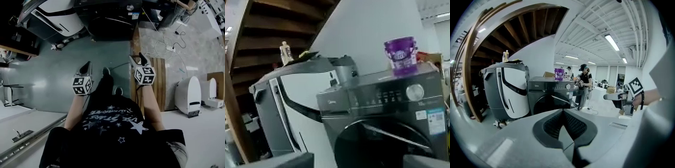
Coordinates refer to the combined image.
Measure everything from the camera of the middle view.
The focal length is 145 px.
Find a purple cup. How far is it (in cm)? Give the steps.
Pixel: (401, 52)
Opposite edges: (390, 59), (416, 51)
Size in pixels = √((416 − 390)² + (59 − 51)²) = 27 px
Physical size ≈ 13.7 cm
Depth = focal length × physical size / size in pixels = 145 × 13.7 / 27 = 73.6 cm
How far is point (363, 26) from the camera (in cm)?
196.9
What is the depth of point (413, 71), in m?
0.604
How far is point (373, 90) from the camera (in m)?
0.581
